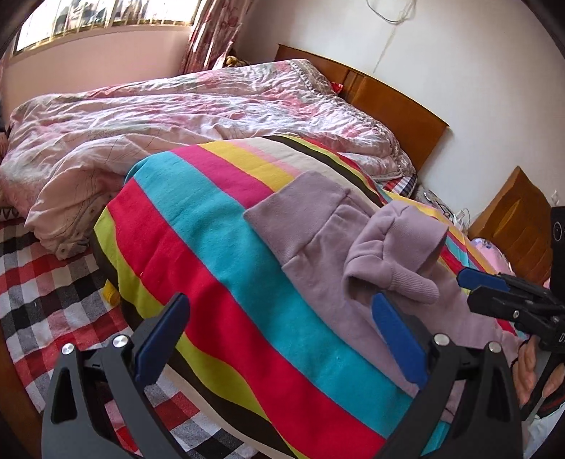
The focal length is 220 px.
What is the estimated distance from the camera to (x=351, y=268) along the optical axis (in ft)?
0.611

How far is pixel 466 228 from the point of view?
1.250 m

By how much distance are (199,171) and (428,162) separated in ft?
5.296

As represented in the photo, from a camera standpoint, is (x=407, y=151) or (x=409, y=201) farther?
(x=407, y=151)

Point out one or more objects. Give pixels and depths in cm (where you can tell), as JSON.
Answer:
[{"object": "crumpled pink floral quilt", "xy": [175, 114]}, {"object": "wooden headboard", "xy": [387, 100], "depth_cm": 123.6}, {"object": "checked sheet", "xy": [42, 276]}, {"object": "striped blanket", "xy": [219, 240], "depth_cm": 19.8}, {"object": "ribbed leg cuff", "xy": [395, 262], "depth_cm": 19.7}, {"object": "waistband", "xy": [294, 201], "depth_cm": 23.3}]

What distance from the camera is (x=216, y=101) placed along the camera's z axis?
890mm

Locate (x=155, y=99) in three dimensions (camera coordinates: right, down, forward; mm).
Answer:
(-562, -582, 742)

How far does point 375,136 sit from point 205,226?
1206 millimetres

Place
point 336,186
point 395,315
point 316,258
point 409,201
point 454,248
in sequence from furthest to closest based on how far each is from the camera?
point 409,201 → point 454,248 → point 336,186 → point 316,258 → point 395,315

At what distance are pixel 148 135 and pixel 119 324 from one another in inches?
15.24

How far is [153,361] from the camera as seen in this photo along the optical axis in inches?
2.53

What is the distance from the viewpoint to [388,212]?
0.239 metres

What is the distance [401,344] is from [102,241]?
35.3cm

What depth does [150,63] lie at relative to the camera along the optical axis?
45.46 inches

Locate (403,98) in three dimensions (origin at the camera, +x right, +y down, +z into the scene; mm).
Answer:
(830, -901, 1163)

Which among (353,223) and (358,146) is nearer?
(353,223)

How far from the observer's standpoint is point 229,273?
0.184 metres

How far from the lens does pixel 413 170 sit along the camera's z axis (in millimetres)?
1274
